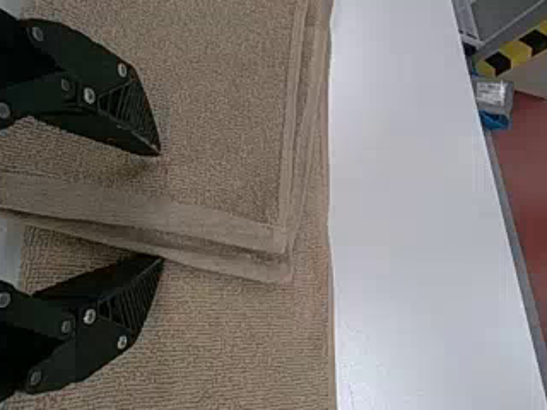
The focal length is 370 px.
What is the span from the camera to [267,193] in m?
0.249

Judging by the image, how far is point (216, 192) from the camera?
236mm

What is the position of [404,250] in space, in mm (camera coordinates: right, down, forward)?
(108, 38, 302)

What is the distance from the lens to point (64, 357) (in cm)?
13.4

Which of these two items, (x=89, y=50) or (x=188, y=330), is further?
(x=188, y=330)

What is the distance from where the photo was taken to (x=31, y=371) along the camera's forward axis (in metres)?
0.124

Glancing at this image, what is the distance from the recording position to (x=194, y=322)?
0.712 feet

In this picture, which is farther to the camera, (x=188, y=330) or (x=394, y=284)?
(x=394, y=284)

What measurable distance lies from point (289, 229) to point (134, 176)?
0.333ft

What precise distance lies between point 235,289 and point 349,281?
8.9cm

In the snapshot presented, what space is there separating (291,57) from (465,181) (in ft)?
0.702

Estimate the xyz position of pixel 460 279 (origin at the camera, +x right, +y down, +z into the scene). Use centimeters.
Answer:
(16.7, 6.6, 32.2)

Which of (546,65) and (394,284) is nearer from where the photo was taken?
(394,284)

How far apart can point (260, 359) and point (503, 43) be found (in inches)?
87.39

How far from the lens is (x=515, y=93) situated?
2.195 metres

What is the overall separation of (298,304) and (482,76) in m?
2.223

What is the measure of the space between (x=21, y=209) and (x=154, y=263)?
0.230ft

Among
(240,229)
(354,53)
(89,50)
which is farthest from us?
(354,53)

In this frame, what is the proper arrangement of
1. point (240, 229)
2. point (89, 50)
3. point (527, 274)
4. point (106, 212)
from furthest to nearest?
point (527, 274)
point (240, 229)
point (106, 212)
point (89, 50)

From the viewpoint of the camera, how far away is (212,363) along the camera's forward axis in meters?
0.216

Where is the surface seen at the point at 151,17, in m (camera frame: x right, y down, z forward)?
(-0.080, -0.124, 0.247)

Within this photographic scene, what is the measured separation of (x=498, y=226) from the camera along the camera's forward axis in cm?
36.4

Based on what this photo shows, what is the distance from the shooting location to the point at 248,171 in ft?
0.815
